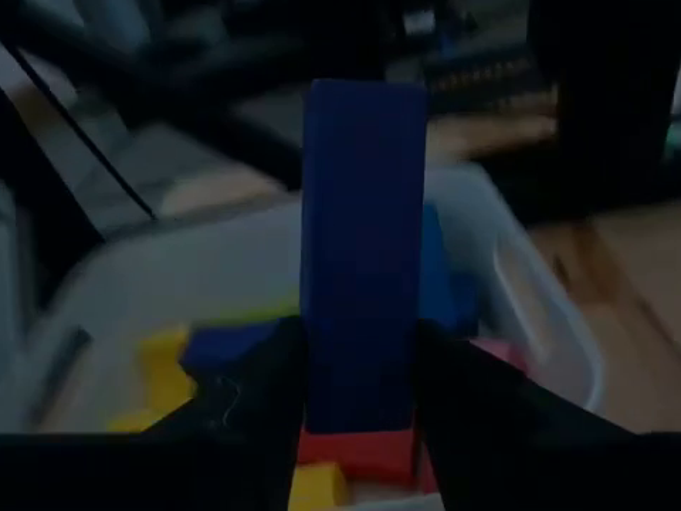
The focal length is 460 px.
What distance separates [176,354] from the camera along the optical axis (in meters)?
0.228

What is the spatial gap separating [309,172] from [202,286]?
0.529 feet

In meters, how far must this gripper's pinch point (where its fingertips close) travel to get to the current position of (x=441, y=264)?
0.097

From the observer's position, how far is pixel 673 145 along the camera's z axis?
0.904 feet

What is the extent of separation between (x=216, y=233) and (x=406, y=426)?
0.499ft

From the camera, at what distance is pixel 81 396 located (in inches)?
7.70

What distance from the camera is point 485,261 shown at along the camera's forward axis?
0.187m

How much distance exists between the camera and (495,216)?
178 millimetres

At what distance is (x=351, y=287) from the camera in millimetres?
96

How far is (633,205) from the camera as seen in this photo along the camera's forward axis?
27.6 centimetres

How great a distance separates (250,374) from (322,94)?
54 millimetres

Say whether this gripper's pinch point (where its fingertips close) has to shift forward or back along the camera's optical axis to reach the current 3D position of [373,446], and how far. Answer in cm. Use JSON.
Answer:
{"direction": "forward", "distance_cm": 6.0}

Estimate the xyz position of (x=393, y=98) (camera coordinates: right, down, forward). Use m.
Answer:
(0.011, -0.031, 0.093)

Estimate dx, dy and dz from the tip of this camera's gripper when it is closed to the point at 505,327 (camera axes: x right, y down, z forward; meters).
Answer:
(0.056, 0.007, 0.063)

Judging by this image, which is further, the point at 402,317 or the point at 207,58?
the point at 207,58

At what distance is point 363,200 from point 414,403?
0.045 m

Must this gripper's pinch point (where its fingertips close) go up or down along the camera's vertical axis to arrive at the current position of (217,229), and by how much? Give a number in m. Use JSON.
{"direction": "up", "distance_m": 0.032}

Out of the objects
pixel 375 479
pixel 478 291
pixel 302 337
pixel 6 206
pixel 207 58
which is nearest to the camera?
pixel 302 337

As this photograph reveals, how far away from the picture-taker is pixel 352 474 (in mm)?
171

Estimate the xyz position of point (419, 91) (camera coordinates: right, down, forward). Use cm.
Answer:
(1.6, -3.3, 9.4)

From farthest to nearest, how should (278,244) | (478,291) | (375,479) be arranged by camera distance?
(278,244), (478,291), (375,479)

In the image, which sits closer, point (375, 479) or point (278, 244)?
point (375, 479)

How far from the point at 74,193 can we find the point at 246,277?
151 mm

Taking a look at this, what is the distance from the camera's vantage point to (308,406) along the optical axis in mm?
97

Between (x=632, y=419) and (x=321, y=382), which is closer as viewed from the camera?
(x=321, y=382)

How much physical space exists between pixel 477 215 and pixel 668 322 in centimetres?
10.3

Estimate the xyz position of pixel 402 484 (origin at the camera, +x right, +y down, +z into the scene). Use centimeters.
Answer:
(2.2, 8.4, 17.0)
